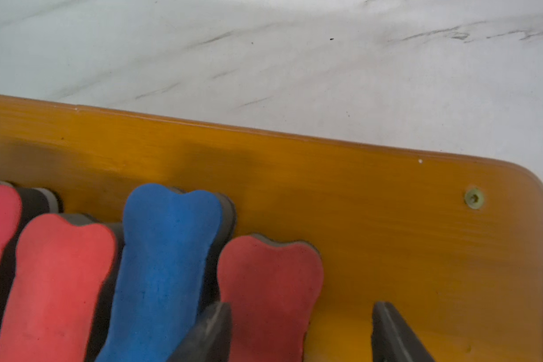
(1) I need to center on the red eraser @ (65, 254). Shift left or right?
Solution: Left.
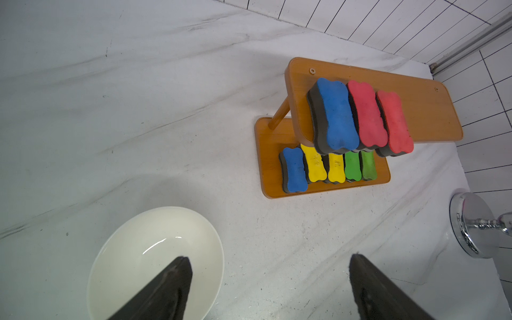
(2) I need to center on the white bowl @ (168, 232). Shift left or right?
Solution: Left.
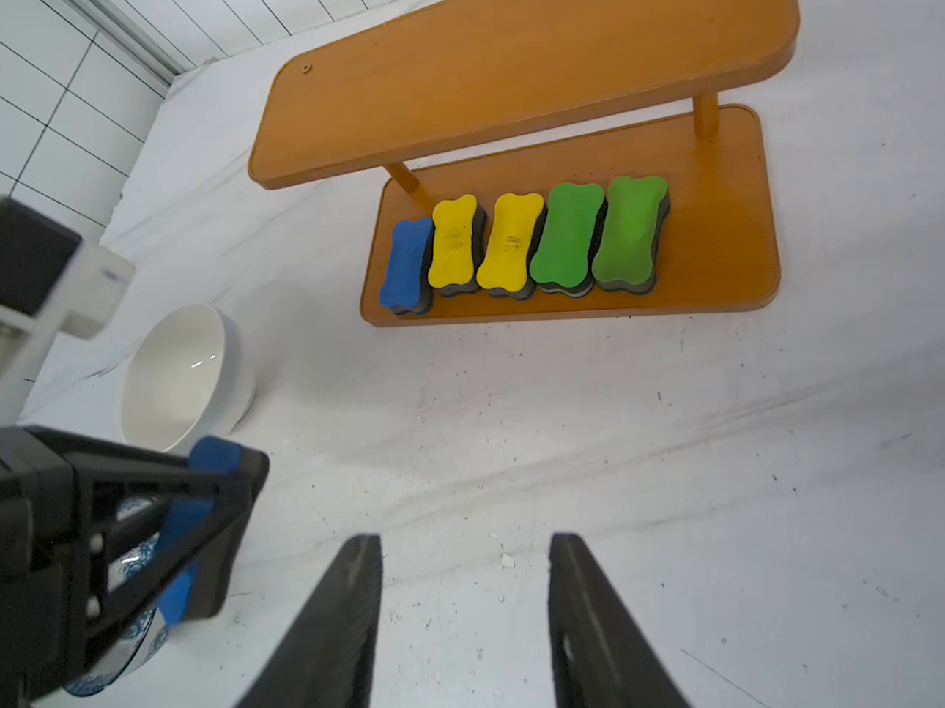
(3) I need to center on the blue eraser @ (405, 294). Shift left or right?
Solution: Left.
